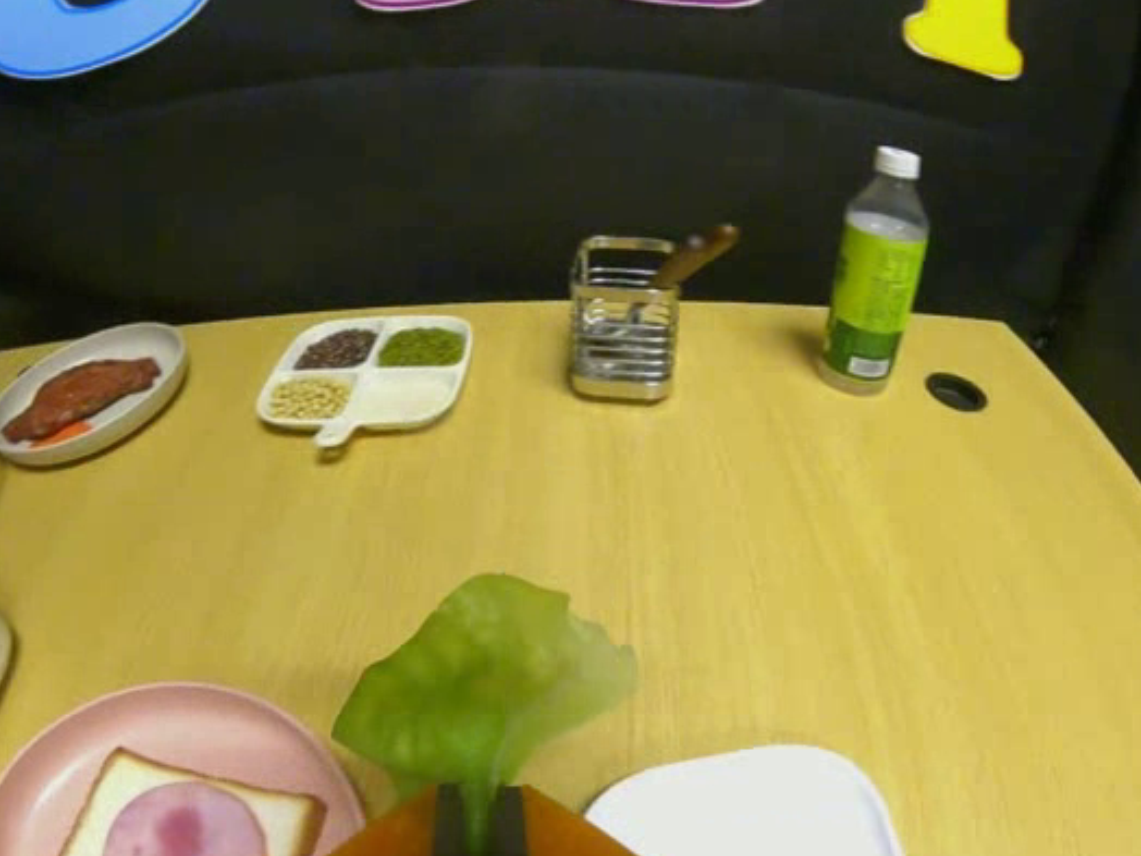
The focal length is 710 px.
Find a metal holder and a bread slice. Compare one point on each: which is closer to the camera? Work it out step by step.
Metal holder: pixel (619, 310), depth: about 46.8 cm
Bread slice: pixel (290, 817), depth: about 27.1 cm
Depths: 27.1 < 46.8
Answer: bread slice
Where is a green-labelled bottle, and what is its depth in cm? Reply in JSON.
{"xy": [880, 240], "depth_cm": 40.0}
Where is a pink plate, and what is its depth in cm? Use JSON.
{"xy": [203, 730], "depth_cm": 30.7}
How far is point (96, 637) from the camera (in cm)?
38.1
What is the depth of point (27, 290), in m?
0.675
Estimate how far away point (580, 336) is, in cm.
49.4
